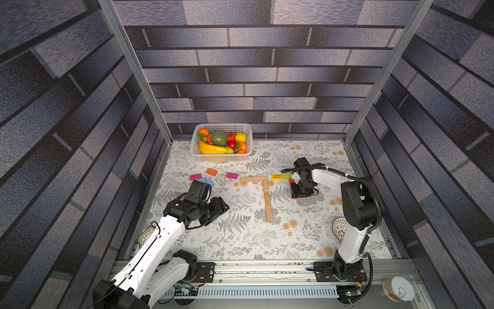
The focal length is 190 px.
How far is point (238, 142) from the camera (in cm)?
112.0
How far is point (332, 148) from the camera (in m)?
1.20
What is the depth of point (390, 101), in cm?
89.7
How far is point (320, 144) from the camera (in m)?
1.21
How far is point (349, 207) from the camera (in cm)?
53.1
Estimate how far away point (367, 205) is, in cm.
52.5
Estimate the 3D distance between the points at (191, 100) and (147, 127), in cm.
28.0
